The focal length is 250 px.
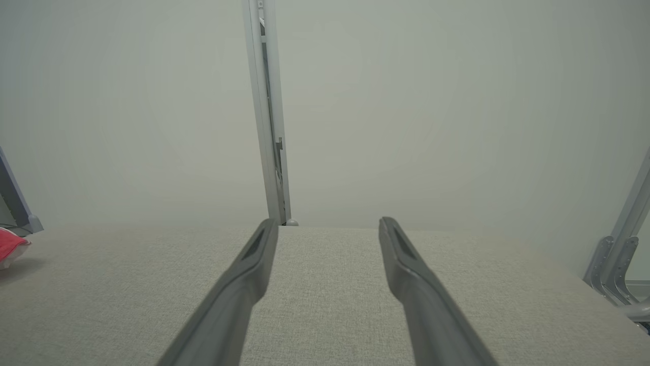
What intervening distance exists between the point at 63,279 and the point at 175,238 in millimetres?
157

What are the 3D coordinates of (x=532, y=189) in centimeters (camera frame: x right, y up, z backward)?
(56.2, 3.6, -66.3)

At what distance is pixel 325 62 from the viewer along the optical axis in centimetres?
62.4

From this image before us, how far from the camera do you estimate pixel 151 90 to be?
692mm

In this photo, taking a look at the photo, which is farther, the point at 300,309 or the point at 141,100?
the point at 141,100

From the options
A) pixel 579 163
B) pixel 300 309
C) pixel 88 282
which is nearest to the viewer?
pixel 300 309

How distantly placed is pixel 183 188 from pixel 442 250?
763 mm

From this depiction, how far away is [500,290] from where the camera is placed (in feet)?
1.036

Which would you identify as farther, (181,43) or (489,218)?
(489,218)

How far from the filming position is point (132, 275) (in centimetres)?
34.5

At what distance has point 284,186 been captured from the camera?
2.530 feet

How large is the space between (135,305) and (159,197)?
2.091ft

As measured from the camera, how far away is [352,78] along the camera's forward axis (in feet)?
2.061

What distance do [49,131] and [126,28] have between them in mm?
456

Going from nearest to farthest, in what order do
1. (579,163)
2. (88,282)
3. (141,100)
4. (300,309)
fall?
(300,309)
(88,282)
(579,163)
(141,100)

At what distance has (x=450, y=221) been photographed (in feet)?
2.404

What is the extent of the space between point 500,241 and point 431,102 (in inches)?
14.55

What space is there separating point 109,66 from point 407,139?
84.8cm

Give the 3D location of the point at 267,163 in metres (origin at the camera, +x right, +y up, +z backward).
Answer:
(-0.168, 0.118, -0.741)

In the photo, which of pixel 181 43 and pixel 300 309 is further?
pixel 181 43

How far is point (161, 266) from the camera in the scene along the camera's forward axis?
0.365 meters

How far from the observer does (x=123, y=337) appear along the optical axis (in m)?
0.251

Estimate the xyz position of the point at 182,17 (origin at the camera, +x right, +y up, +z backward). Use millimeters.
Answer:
(-358, 468, -615)
